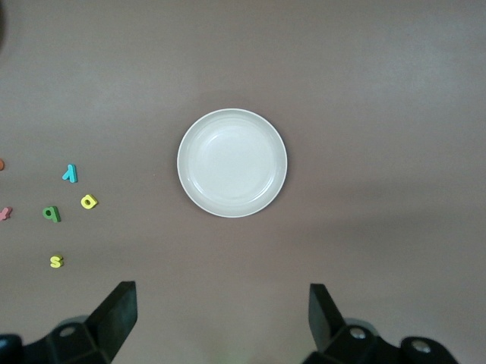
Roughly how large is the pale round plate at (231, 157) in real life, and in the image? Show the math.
True size ≈ 20.0 cm
Edges: (231, 108), (231, 217)
Apparent size = 217 - 108 = 109 px
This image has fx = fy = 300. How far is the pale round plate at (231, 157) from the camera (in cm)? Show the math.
Depth = focal length · true size / apparent size = 300 · 20.0 / 109 = 55.0 cm
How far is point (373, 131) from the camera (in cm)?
54.3
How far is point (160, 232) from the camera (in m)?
0.58
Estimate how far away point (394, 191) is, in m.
0.56
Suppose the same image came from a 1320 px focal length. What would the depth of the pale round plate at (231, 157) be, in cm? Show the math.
Depth = focal length · true size / apparent size = 1320 · 20.0 / 109 = 242.2 cm
